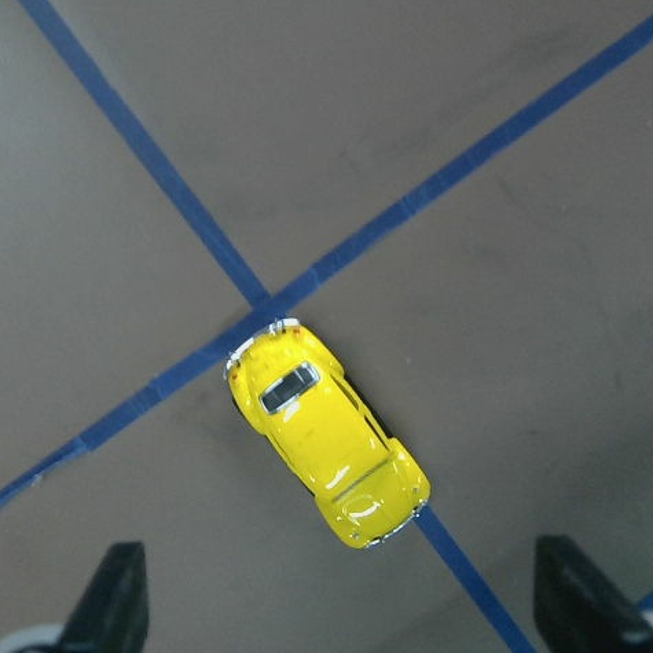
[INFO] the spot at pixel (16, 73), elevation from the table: 0.0 in
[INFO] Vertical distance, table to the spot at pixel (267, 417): 1.1 in
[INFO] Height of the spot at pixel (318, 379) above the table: 1.1 in
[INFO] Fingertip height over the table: 5.3 in
